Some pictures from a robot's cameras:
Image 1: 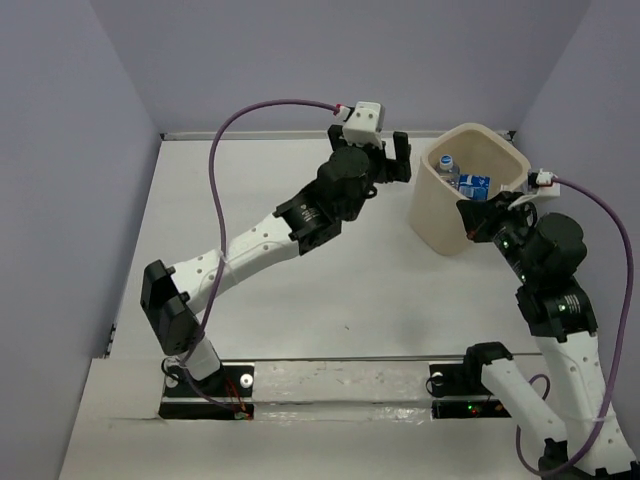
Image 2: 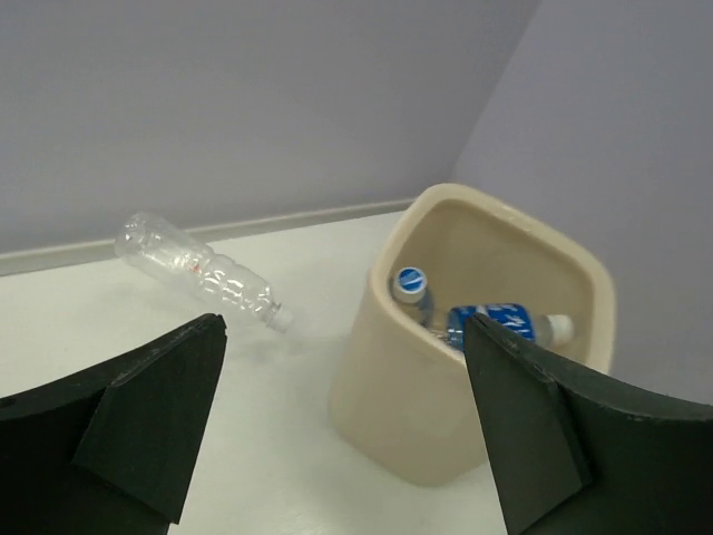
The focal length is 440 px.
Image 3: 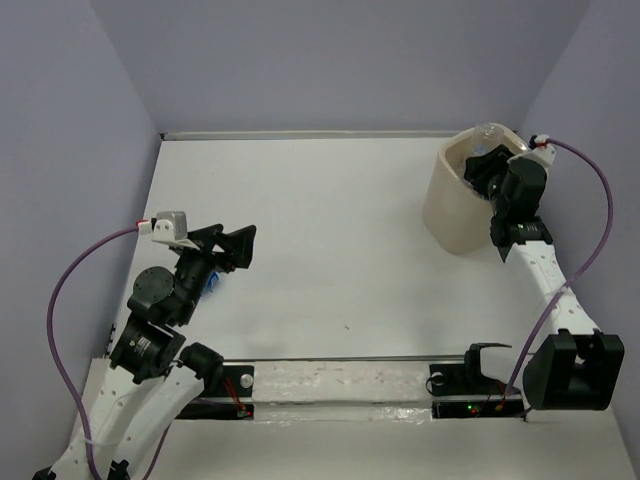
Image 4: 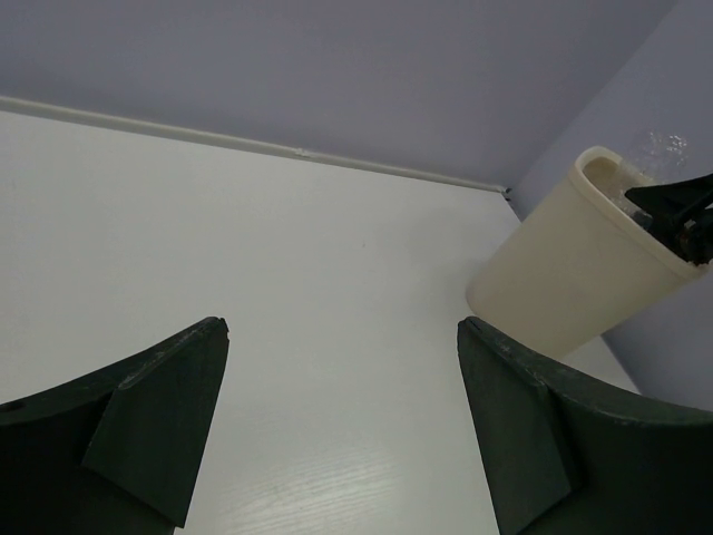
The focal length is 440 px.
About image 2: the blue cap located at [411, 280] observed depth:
40.4 cm.
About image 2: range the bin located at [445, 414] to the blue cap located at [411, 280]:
12.2 cm.
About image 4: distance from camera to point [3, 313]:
39.5 cm.
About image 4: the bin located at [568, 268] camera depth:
52.6 cm.
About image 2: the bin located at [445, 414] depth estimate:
34.9 cm.
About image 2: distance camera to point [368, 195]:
79.5 cm.
